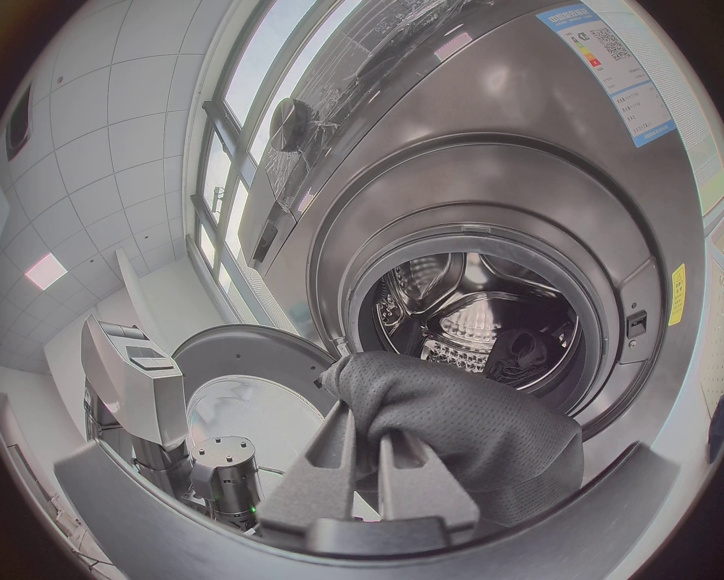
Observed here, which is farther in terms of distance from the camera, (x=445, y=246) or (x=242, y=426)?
(x=242, y=426)

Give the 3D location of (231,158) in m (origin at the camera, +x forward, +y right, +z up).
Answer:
(1.279, -1.106, 1.117)

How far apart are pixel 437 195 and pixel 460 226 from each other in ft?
0.104

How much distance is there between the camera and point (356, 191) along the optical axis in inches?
7.11

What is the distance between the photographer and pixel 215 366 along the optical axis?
0.912 ft

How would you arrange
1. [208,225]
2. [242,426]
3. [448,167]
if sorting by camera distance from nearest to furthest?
[448,167] < [242,426] < [208,225]

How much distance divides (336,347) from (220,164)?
235.3 centimetres

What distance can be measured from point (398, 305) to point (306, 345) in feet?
1.124

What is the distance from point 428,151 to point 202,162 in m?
3.068

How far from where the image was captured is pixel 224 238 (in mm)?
2326

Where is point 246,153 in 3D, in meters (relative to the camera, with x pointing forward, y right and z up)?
(1.295, -0.968, 1.151)

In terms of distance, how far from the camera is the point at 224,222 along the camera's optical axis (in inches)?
82.84

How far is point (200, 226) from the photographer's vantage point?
2695 millimetres

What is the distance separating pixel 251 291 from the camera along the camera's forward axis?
250.0 centimetres

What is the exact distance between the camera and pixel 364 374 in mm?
79

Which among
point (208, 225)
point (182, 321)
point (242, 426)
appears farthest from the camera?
point (182, 321)

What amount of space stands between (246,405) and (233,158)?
1.850 metres

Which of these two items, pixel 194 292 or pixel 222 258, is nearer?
pixel 222 258

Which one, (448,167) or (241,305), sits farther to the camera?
(241,305)

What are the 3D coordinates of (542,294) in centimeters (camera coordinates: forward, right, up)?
(34.3, 40.3, -0.9)

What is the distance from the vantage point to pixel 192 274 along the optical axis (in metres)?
3.074

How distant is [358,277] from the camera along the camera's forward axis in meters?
0.232

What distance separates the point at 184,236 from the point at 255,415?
4.227m
